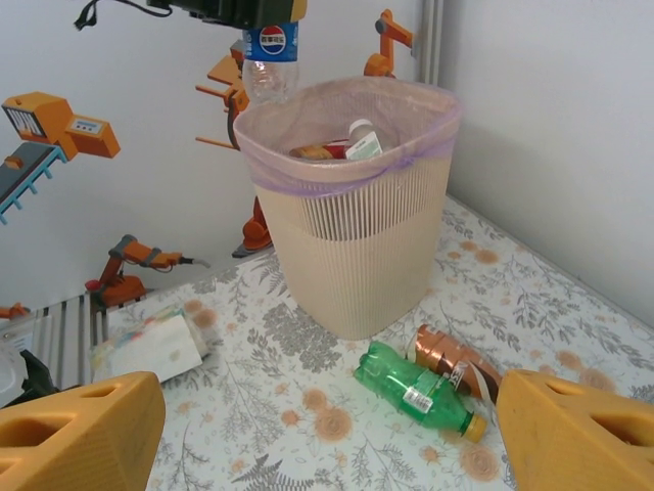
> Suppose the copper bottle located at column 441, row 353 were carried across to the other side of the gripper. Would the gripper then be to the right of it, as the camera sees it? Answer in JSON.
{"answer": "yes"}
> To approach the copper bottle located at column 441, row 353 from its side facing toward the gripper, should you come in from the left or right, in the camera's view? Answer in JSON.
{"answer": "left"}
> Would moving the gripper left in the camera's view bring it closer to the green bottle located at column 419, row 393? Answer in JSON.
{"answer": "no"}
